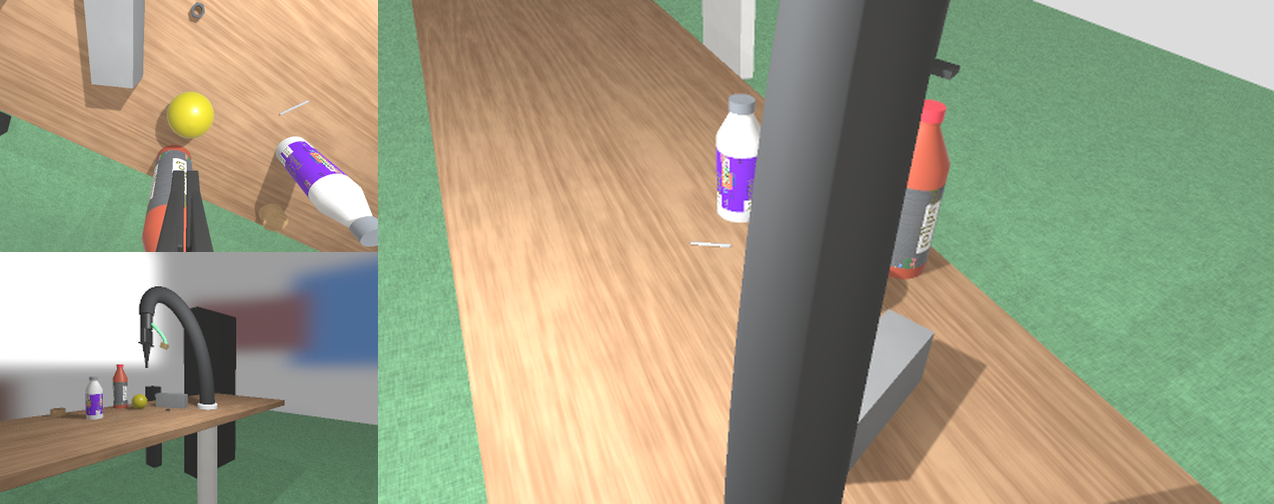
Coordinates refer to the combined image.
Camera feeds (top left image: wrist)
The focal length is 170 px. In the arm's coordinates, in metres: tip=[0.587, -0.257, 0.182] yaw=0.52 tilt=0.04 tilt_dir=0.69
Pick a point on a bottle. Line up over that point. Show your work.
Bottle: pixel (158, 204)
Spot straight below the gripper: (182, 95)
Offset right in the image ≈ -0.029 m
Offset up in the image ≈ -0.109 m
Image right, in the arm's axes = (cos(yaw), sin(yaw)) = (cos(0.52), sin(0.52)) = (0.868, 0.497)
Image up, in the arm's axes = (-sin(yaw), cos(yaw)) = (-0.497, 0.868)
Move = offset right * image right + offset up * image up = -0.029 * (0.868, 0.497) + (-0.109) * (-0.497, 0.868) = (0.029, -0.109) m
New position = tip + move = (0.587, -0.257) + (0.029, -0.109) = (0.616, -0.366) m
Length of the move = sqrt(0.029^2 + (-0.109)^2) = 0.113 m
Lined up already (within 0.02 m)? 0.113 >= 0.02, so no
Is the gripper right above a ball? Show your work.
Ball: pixel (190, 115)
Spot straight below the gripper: (182, 95)
Offset right in the image ≈ 0.010 m
Offset up in the image ≈ -0.017 m
Image right, in the arm's axes = (cos(yaw), sin(yaw)) = (cos(0.52), sin(0.52)) = (0.868, 0.497)
Image up, in the arm's axes = (-sin(yaw), cos(yaw)) = (-0.497, 0.868)
Move = offset right * image right + offset up * image up = 0.010 * (0.868, 0.497) + (-0.017) * (-0.497, 0.868) = (0.017, -0.010) m
New position = tip + move = (0.587, -0.257) + (0.017, -0.010) = (0.604, -0.267) m
Length of the move = sqrt(0.017^2 + (-0.010)^2) = 0.01972 m
Lined up (within 0.02 m)? 0.01972 < 0.02, so yes
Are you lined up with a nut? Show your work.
Nut: pixel (202, 10)
Spot straight below the gripper: (182, 95)
Offset right in the image ≈ 0.025 m
Offset up in the image ≈ 0.102 m
Image right, in the arm's axes = (cos(yaw), sin(yaw)) = (cos(0.52), sin(0.52)) = (0.868, 0.497)
Image up, in the arm's axes = (-sin(yaw), cos(yaw)) = (-0.497, 0.868)
Move = offset right * image right + offset up * image up = 0.025 * (0.868, 0.497) + 0.102 * (-0.497, 0.868) = (-0.029, 0.101) m
New position = tip + move = (0.587, -0.257) + (-0.029, 0.101) = (0.558, -0.156) m
Length of the move = sqrt((-0.029)^2 + 0.101^2) = 0.105 m
Lined up (within 0.02 m)? 0.105 >= 0.02, so no
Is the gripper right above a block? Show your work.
Block: pixel (113, 3)
Spot straight below the gripper: (182, 95)
Offset right in the image ≈ -0.068 m
Offset up in the image ≈ 0.102 m
Image right, in the arm's axes = (cos(yaw), sin(yaw)) = (cos(0.52), sin(0.52)) = (0.868, 0.497)
Image up, in the arm's axes = (-sin(yaw), cos(yaw)) = (-0.497, 0.868)
Move = offset right * image right + offset up * image up = -0.068 * (0.868, 0.497) + 0.102 * (-0.497, 0.868) = (-0.110, 0.055) m
New position = tip + move = (0.587, -0.257) + (-0.110, 0.055) = (0.477, -0.202) m
Length of the move = sqrt((-0.110)^2 + 0.055^2) = 0.123 m
Lined up (within 0.02 m)? 0.123 >= 0.02, so no
